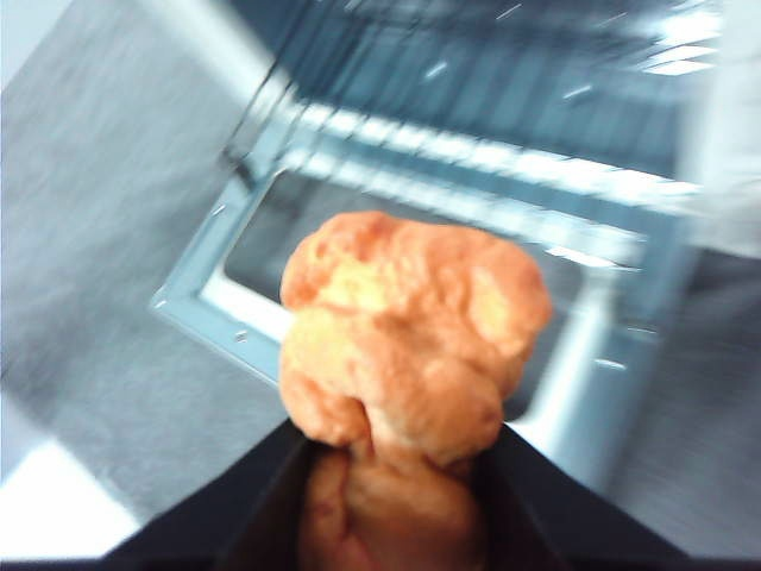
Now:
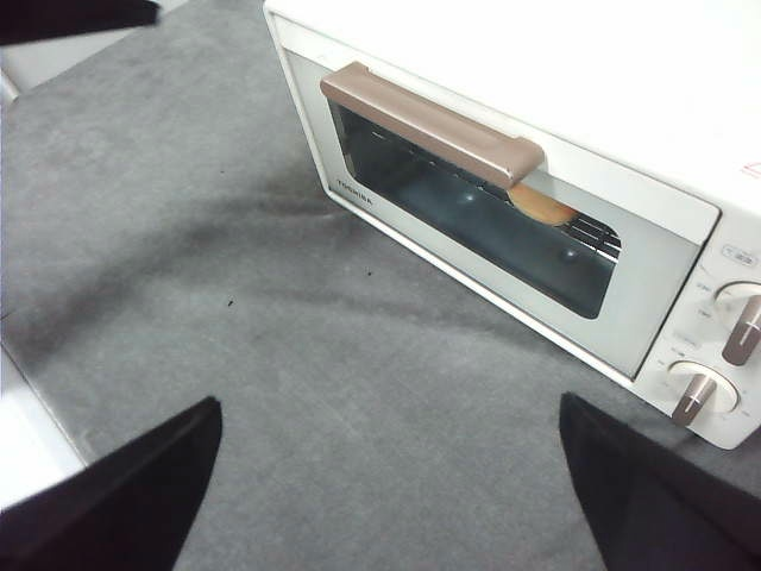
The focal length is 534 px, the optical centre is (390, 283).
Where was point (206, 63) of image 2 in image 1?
[125, 32]
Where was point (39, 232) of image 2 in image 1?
[15, 274]
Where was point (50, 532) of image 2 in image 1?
on the gripper
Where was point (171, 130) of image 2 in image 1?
[109, 118]
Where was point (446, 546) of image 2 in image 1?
hidden
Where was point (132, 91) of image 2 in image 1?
[63, 92]
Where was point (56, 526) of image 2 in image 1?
on the gripper
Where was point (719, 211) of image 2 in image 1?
out of view
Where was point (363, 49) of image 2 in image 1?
out of view
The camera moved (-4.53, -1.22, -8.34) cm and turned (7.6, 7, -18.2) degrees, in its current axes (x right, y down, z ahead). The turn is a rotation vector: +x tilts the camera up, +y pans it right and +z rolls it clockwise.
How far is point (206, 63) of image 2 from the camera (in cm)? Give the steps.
Same point in image 1: (125, 32)
Lens distortion: small
Corrected for the turn = (125, 32) rotated by (-7.6, -7, 18.2) degrees = (142, 23)
Shift in x = 142 - 206 = -64 px
Pixels from centre = 142 - 390 = -248 px
Depth = (focal length * move right - pixels from centre * move ahead) / shift = (534 * (-4.53) - (-248) * (-8.34)) / (-64) = (-2419.02 - 2068.32) / (-64) = -4487.34 / (-64) = 70.1 cm
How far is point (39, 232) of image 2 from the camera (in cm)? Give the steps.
Same point in image 1: (15, 274)
Lens distortion: small
Corrected for the turn = (15, 274) rotated by (-7.6, -7, 18.2) degrees = (-74, 208)
Shift in x = -74 - 39 = -113 px
Pixels from centre = -74 - 390 = -464 px
Depth = (focal length * move right - pixels from centre * move ahead) / shift = (534 * (-4.53) - (-464) * (-8.34)) / (-113) = (-2419.02 - 3869.76) / (-113) = -6288.78 / (-113) = 55.7 cm
